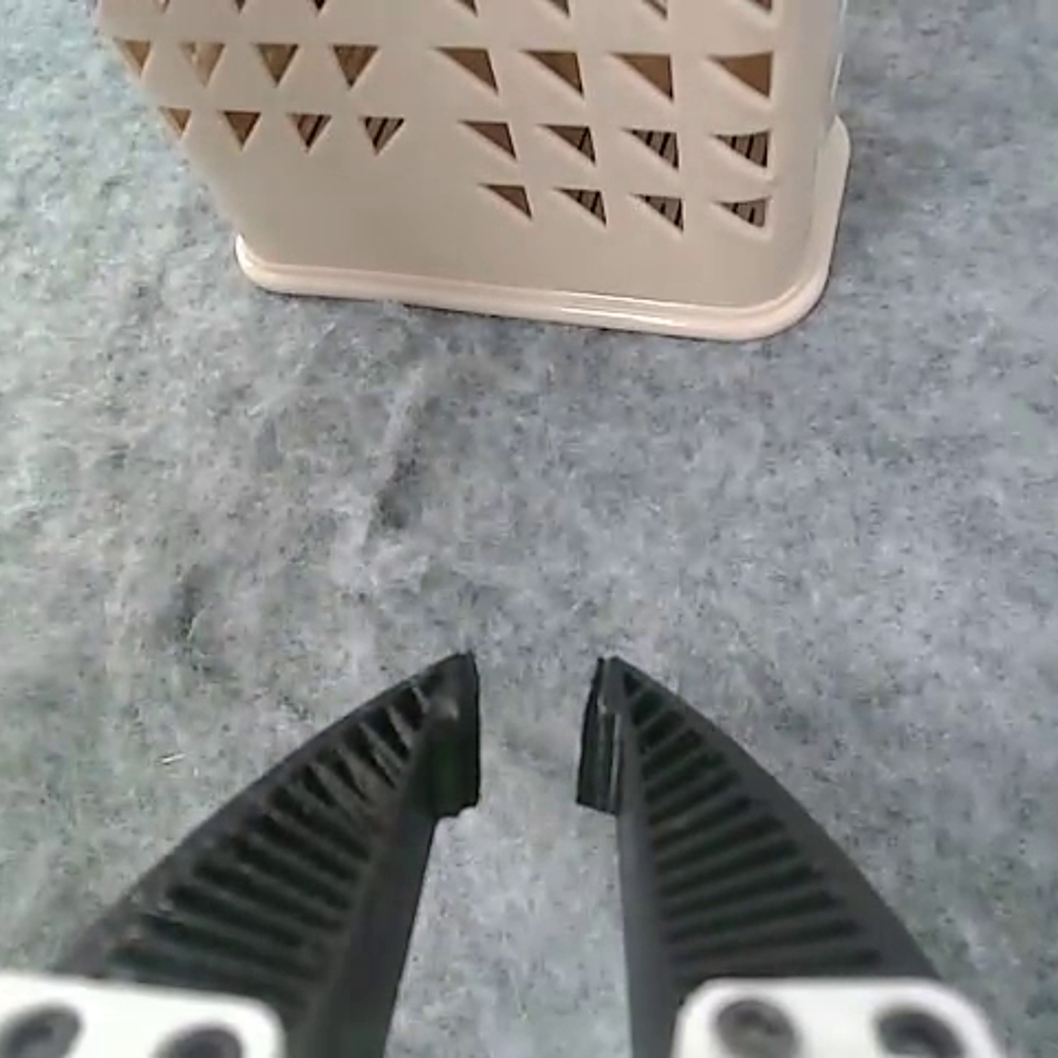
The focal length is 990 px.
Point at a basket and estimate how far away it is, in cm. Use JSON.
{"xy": [549, 199], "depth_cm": 19.5}
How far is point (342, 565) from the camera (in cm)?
20.2
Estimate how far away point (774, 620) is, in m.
0.182
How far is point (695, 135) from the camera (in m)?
0.173
